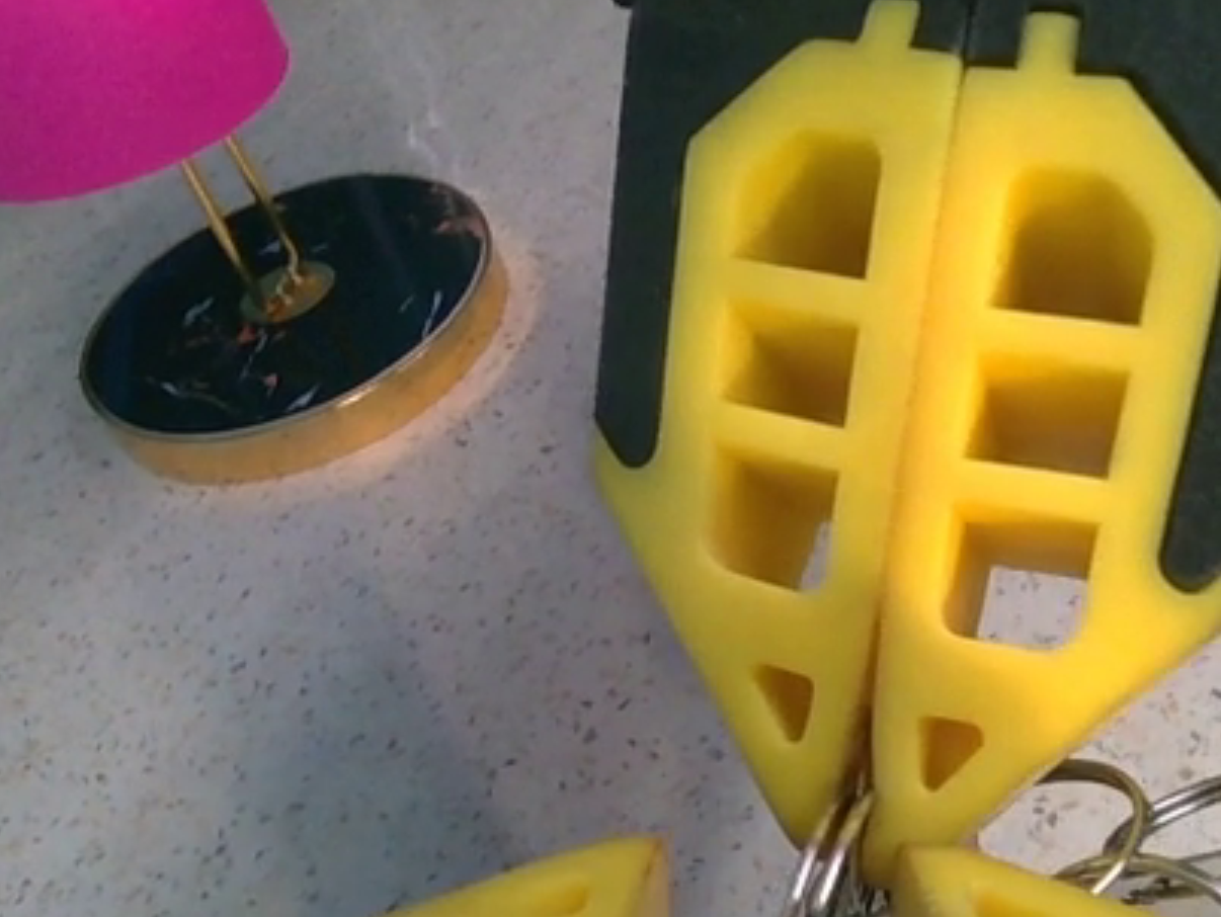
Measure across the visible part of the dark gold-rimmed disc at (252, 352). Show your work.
True span ≈ 14.4 cm
Edges: (107, 420), (490, 242)
Span in the image = √((490 − 107)² + (420 − 242)²) = 422 px
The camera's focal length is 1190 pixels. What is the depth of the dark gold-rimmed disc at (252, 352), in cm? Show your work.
Depth = focal length × true span ÷ span in the image = 1190 × 14.4 ÷ 422 = 40.6 cm
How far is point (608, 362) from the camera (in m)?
0.096
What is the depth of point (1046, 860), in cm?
26.2
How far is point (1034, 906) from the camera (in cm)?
7.8
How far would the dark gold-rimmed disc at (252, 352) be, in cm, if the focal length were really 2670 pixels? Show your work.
Depth = focal length × true span ÷ span in the image = 2670 × 14.4 ÷ 422 = 91.1 cm
